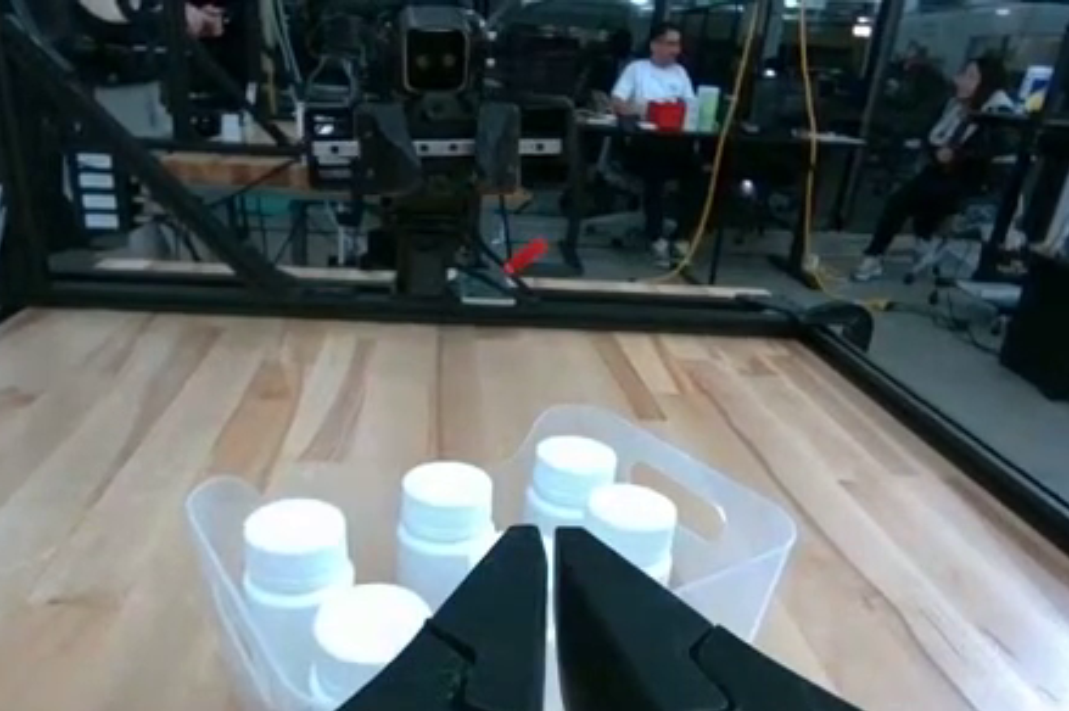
**A list of the two items meant to run from left to right was accidentally written right to left. Which item heads that mistaken list, the bottle at pixel (631, 514) or the white cap at pixel (449, 488)?
Options: the white cap | the bottle**
the bottle

**In a horizontally flipped copy of this photo, which side would the bottle at pixel (631, 514) be on compared with the white cap at pixel (449, 488), right or left?
Options: right | left**
left

